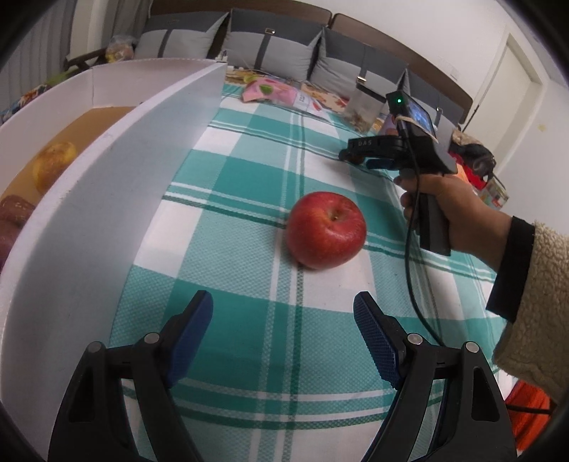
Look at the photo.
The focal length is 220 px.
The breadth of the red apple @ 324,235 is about 0.06 m.
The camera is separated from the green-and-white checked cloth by 0.13 m.
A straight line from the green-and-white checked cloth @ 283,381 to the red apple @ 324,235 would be 0.11 m long.
